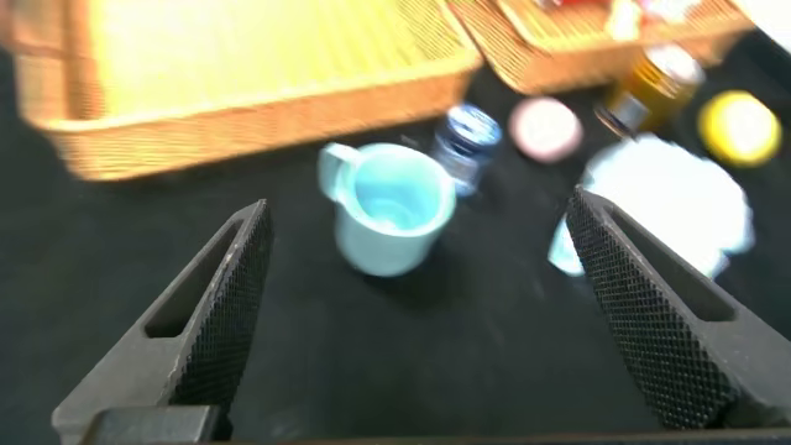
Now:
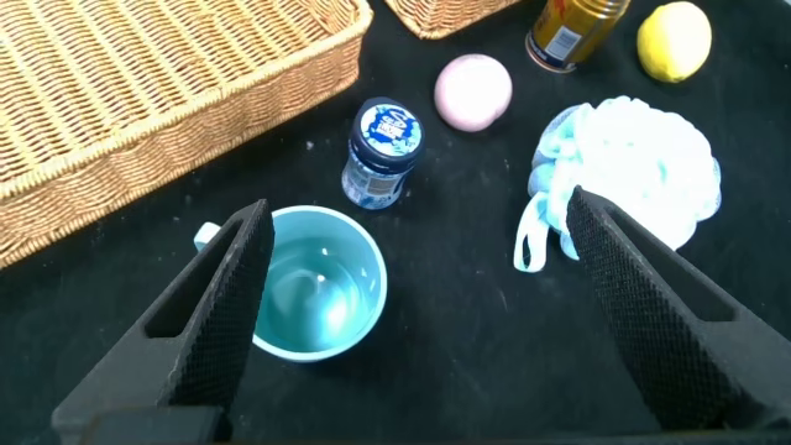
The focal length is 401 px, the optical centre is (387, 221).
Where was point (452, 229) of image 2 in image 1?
[507, 225]
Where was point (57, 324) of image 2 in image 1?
[213, 207]
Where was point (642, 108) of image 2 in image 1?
[683, 154]
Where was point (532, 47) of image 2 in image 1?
[603, 112]
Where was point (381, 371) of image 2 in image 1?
[426, 307]
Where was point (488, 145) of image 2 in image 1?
[550, 174]
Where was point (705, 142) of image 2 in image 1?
[738, 191]
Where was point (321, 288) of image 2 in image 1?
hidden
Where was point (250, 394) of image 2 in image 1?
[325, 291]
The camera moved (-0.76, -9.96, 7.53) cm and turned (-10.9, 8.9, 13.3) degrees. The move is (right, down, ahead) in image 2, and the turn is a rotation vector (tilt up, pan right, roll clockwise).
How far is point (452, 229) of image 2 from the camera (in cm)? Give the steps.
In image 1: (507, 225)
Lens distortion: small
With the camera's turn undone = (507, 225) rotated by (10.9, -8.9, -13.3) degrees = (433, 129)
Disparity in y = 129 - 229 = -100 px
Pixels from centre = 129 - 221 = -92 px
Depth = (focal length * move down - pixels from centre * move ahead) / disparity = (401 * (-9.96) - (-92) * 7.53) / (-100) = (-3993.96 - (-692.76)) / (-100) = -3301.2 / (-100) = 33.0 cm
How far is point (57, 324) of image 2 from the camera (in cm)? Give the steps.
In image 1: (213, 207)
Lens distortion: small
With the camera's turn undone = (213, 207) rotated by (10.9, -8.9, -13.3) degrees = (122, 178)
Disparity in y = 178 - 324 = -146 px
Pixels from centre = 178 - 221 = -43 px
Depth = (focal length * move down - pixels from centre * move ahead) / disparity = (401 * (-9.96) - (-43) * 7.53) / (-146) = (-3993.96 - (-323.79)) / (-146) = -3670.17 / (-146) = 25.1 cm
